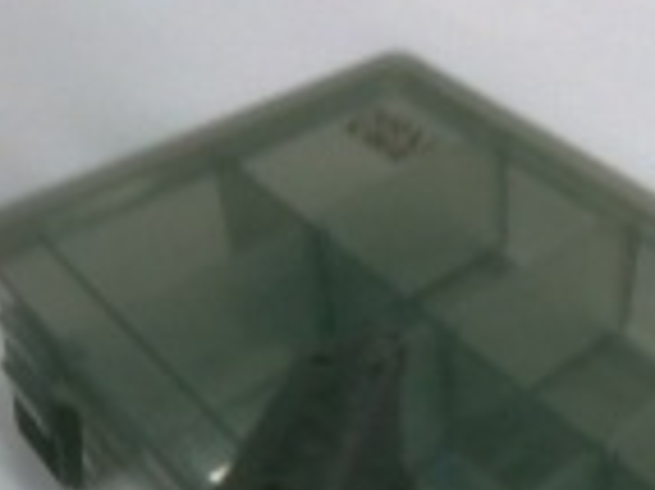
the box at (474,386) camera depth - 214 mm.
the surface at (455,428) depth value - 229 mm.
nearer to lens (the surface at (61,391) / the surface at (75,98)) - The surface at (61,391).
estimated depth of the surface at (162,258) - 285 mm.
the surface at (492,423) distance to camera - 215 mm.
the surface at (34,153)-the surface at (373,89) closer to camera - The surface at (373,89).
Euclidean distance the surface at (162,258) to the box at (474,386) - 107 mm.
